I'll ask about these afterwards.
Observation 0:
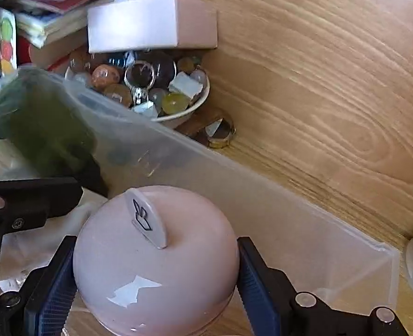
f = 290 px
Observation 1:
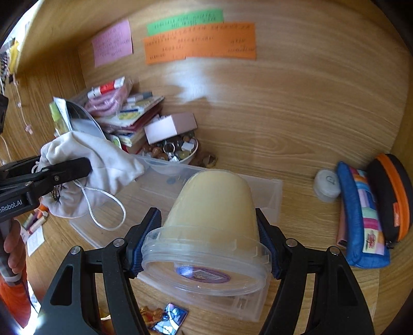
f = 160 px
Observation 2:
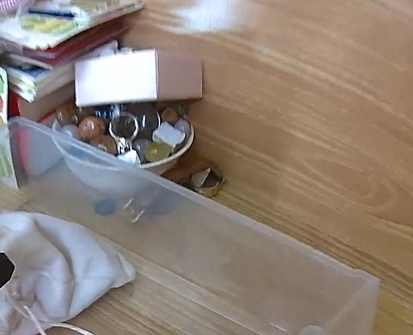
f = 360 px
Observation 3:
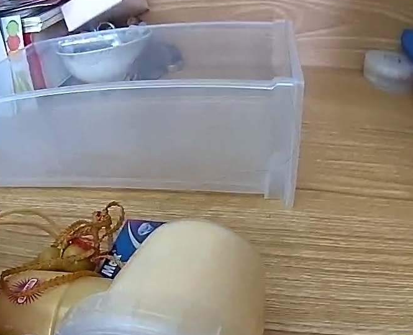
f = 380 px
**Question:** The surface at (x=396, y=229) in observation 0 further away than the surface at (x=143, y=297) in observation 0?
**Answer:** Yes.

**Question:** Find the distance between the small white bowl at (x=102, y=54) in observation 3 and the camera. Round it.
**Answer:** Approximately 36 cm.

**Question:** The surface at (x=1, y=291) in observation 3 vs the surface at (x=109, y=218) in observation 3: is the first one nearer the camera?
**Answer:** Yes.

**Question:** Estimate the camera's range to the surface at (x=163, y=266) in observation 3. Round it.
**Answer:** It's 11 cm away.

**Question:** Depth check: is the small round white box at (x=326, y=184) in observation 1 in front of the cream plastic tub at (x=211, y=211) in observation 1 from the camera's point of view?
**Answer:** No.

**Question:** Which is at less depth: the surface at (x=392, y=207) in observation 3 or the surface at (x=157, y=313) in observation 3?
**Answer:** The surface at (x=157, y=313) in observation 3 is closer to the camera.

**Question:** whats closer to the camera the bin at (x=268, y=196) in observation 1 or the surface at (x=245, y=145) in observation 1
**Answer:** The bin at (x=268, y=196) in observation 1 is nearer the lens.

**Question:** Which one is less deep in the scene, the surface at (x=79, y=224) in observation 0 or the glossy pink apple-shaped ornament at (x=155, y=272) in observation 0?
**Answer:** That would be the glossy pink apple-shaped ornament at (x=155, y=272) in observation 0.

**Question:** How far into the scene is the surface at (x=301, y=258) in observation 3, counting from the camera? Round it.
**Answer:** The camera is 19 cm from the surface at (x=301, y=258) in observation 3.

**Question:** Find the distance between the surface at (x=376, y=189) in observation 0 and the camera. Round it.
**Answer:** 24 cm or so.

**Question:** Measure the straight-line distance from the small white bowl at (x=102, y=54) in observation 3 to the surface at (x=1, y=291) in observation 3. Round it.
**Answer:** Close to 27 cm.

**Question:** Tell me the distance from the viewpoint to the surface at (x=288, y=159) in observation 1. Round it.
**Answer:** The camera is 28 cm from the surface at (x=288, y=159) in observation 1.

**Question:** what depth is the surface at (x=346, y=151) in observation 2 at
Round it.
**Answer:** The surface at (x=346, y=151) in observation 2 sits about 27 cm away.

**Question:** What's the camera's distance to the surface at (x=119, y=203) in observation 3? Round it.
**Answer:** About 23 cm from the camera.

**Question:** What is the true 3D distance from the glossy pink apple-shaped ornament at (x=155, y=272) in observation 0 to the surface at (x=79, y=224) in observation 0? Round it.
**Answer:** That's roughly 5 cm.

